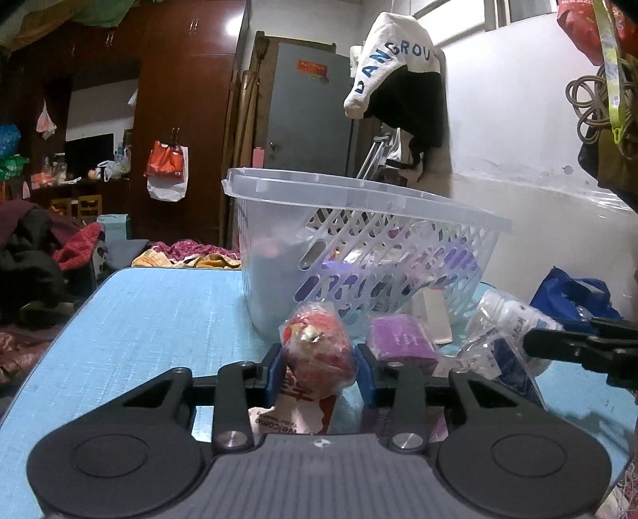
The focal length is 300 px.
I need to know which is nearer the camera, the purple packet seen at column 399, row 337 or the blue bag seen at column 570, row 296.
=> purple packet
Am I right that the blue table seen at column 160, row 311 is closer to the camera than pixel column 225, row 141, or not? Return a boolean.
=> true
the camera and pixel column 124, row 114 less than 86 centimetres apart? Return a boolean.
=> false
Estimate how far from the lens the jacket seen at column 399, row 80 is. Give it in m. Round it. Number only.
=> 0.99
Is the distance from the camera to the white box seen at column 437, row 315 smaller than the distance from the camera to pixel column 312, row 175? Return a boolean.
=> true
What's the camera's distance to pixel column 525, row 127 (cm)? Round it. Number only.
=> 70
